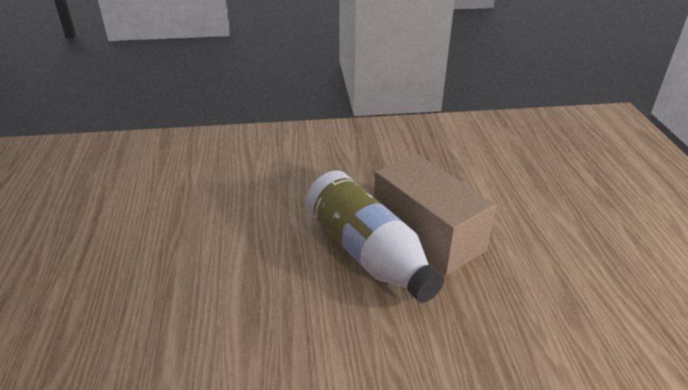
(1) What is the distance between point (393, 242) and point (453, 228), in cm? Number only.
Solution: 5.3
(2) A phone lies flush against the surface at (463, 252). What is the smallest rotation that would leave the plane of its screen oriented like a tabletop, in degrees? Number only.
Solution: 90
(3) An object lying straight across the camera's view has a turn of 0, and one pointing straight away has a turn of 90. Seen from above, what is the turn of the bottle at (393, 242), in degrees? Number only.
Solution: 56
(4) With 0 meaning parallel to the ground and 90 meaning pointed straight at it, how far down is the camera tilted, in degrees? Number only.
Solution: 37
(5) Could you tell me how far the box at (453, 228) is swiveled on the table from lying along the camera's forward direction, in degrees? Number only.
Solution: 37
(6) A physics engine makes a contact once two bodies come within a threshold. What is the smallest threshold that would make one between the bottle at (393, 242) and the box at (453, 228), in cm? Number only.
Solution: 0.9
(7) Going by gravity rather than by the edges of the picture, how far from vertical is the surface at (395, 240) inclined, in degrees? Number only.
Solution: 64
